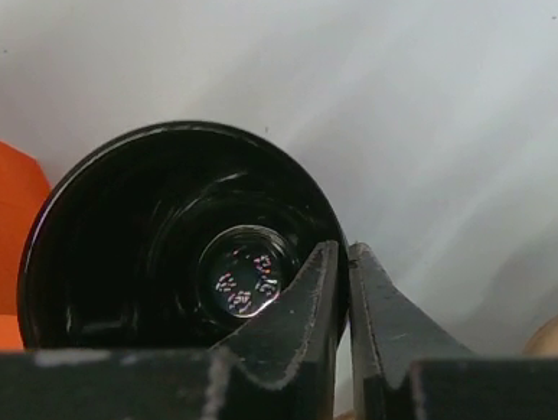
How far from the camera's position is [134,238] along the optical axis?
0.640 ft

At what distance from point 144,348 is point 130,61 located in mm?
204

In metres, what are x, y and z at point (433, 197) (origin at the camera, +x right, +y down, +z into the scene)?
(0.081, -0.007, 0.289)

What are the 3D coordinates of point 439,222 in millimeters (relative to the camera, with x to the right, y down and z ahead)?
(83, 7, 285)

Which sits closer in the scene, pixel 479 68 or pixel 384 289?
pixel 384 289

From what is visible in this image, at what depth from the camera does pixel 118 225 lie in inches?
7.37

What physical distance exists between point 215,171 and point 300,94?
135mm

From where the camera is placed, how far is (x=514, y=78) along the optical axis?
0.965ft

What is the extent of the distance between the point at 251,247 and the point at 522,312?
0.464 feet

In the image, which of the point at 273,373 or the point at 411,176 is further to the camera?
the point at 411,176

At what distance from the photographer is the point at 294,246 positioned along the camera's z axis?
0.23 m

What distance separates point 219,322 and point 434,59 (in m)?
0.19

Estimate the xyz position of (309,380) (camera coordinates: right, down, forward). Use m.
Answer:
(0.004, 0.020, 0.067)

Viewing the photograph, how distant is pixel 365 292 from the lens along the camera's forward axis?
0.349 ft

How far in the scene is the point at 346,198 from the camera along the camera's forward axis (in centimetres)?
29.8

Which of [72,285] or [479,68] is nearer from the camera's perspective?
[72,285]

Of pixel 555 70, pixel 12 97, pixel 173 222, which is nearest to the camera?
pixel 173 222

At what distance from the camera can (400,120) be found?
0.989ft

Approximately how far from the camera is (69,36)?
1.157 feet

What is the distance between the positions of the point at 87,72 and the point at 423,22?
0.653 ft

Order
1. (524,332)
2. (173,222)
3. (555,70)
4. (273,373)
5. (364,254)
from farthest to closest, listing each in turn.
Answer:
(555,70) → (524,332) → (173,222) → (364,254) → (273,373)

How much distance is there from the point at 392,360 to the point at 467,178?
23.1 centimetres

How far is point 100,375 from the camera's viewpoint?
0.118 ft
